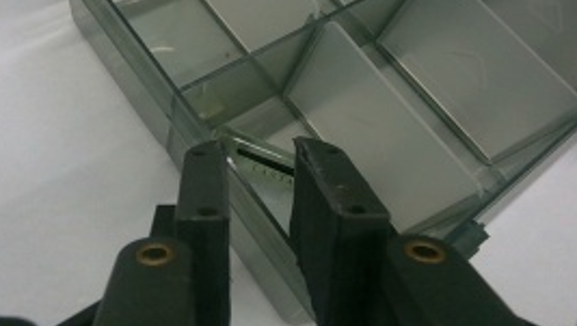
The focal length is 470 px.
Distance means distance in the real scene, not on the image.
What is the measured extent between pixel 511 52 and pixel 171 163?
0.360 ft

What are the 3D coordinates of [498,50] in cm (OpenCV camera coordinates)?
(6.4, -3.5, 15.4)

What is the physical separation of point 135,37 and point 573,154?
6.80 inches

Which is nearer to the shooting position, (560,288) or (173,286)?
(173,286)

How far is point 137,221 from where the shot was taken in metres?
0.137

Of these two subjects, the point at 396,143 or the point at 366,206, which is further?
the point at 396,143

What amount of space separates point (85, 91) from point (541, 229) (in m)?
0.165

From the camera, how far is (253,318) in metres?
0.136

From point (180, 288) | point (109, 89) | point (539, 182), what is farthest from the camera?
point (539, 182)

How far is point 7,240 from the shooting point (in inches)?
4.86

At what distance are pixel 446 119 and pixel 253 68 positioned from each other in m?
0.089

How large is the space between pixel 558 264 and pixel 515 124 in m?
0.052

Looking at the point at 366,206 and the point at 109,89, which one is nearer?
the point at 366,206

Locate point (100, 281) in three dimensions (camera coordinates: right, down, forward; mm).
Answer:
(-53, 34, 127)

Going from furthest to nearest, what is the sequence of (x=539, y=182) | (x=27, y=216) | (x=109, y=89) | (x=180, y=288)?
(x=539, y=182), (x=109, y=89), (x=27, y=216), (x=180, y=288)

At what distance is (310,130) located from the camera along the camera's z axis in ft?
0.538

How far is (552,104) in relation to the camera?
0.149 meters

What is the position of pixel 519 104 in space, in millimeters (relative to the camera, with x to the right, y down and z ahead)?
(71, -19, 157)

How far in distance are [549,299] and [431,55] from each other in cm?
9.0

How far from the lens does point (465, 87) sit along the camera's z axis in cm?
17.0

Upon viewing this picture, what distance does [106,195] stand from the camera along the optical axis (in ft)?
0.451

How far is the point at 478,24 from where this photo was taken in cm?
15.4

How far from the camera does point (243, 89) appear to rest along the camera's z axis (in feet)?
0.454
